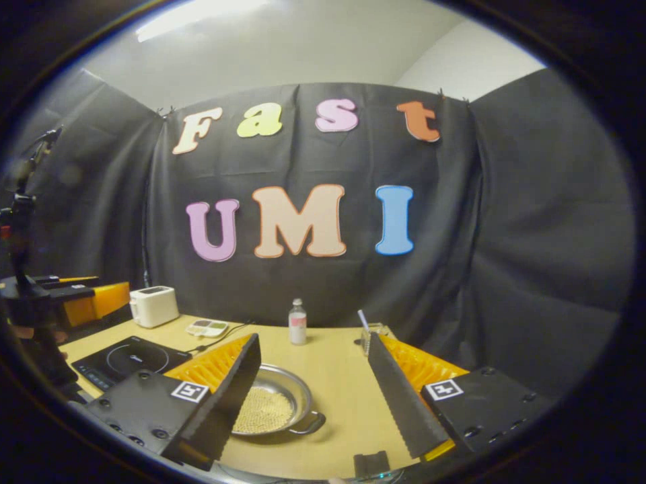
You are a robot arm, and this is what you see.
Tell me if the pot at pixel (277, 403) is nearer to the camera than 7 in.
no
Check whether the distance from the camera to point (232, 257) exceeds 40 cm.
yes
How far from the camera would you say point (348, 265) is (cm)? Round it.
Its depth is about 86 cm.
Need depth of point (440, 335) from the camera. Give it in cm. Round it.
Depth: 85 cm.
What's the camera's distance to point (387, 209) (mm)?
Maybe 836 mm.
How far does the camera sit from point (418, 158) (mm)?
Approximately 825 mm.
